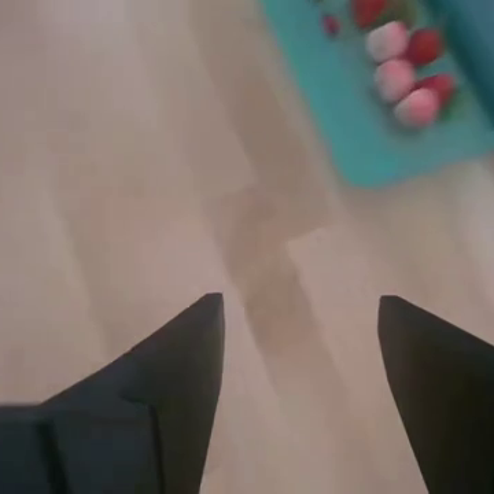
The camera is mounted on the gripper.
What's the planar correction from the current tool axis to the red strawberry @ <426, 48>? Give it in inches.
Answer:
Move the gripper 5.2 inches to the right and 3.2 inches up.
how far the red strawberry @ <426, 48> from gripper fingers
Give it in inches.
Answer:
I estimate 14.6 inches.
